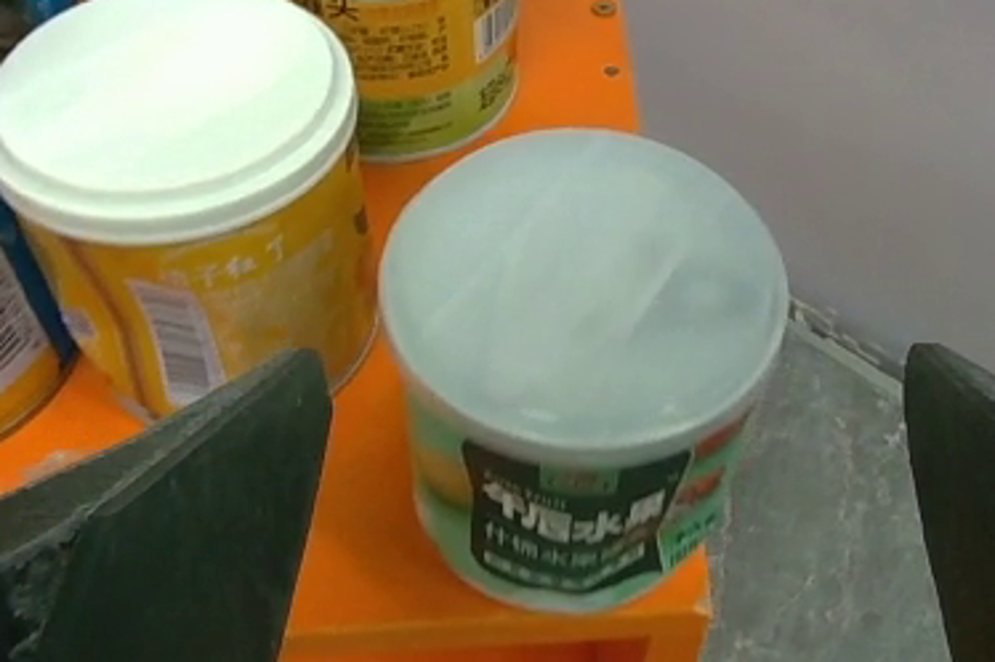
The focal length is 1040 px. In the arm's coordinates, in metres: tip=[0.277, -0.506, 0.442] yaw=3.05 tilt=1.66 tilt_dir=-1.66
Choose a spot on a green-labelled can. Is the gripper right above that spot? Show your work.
Green-labelled can: at (581, 397)
Going straight down, the gripper lands at: (606, 410)
Offset right in the picture ≈ -0.004 m
Offset up in the picture ≈ 0.002 m
Picture right, in the arm's axes = (cos(yaw), sin(yaw)) = (cos(3.05), sin(3.05)) = (-0.996, 0.091)
Picture up, in the arm's axes = (-sin(yaw), cos(yaw)) = (-0.091, -0.996)
Move = offset right × picture right + offset up × picture up = -0.004 × (-0.996, 0.091) + 0.002 × (-0.091, -0.996) = (0.004, -0.002) m
New position = tip + move = (0.277, -0.506) + (0.004, -0.002) = (0.281, -0.508) m
Length of the move = √(0.004² + (-0.002)²) = 0.004 m
Lined up (within 0.02 m)? 0.004 < 0.02, so yes
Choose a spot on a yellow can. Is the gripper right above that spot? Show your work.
Yellow can: at (187, 237)
Going straight down, the gripper lands at: (606, 410)
Offset right in the picture ≈ -0.071 m
Offset up in the picture ≈ 0.034 m
Picture right, in the arm's axes = (cos(yaw), sin(yaw)) = (cos(3.05), sin(3.05)) = (-0.996, 0.091)
Picture up, in the arm's axes = (-sin(yaw), cos(yaw)) = (-0.091, -0.996)
Move = offset right × picture right + offset up × picture up = -0.071 × (-0.996, 0.091) + 0.034 × (-0.091, -0.996) = (0.068, -0.040) m
New position = tip + move = (0.277, -0.506) + (0.068, -0.040) = (0.345, -0.546) m
Length of the move = √(0.068² + (-0.040)²) = 0.079 m
Lined up (within 0.02 m)? 0.079 ≥ 0.02, so no
